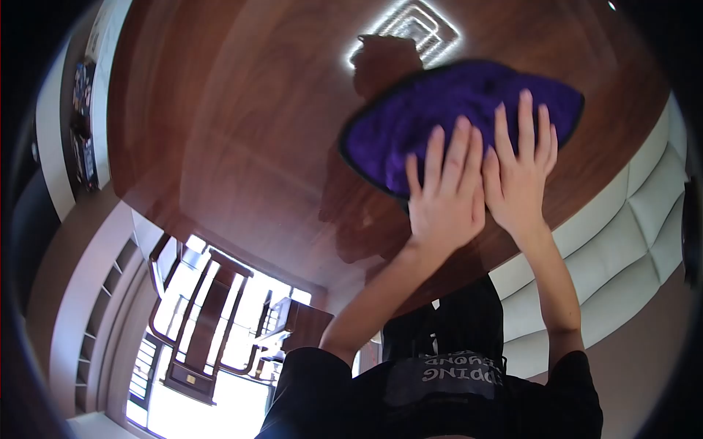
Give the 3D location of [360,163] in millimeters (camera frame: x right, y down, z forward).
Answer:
(4, -79, 250)

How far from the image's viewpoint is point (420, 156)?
0.233 metres

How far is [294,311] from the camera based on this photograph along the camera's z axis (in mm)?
862

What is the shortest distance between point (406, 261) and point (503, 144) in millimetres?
197

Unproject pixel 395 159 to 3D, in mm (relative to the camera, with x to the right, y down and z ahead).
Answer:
(40, -75, 221)

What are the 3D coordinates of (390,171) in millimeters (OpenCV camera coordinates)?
(37, -68, 243)

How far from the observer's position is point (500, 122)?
0.185m

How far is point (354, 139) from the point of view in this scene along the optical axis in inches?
9.05

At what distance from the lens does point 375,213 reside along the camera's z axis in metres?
0.308

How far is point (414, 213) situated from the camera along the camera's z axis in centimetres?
27.8

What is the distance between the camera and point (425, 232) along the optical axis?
0.275 metres

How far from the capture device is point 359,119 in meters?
0.215

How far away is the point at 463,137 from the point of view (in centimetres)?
20.3
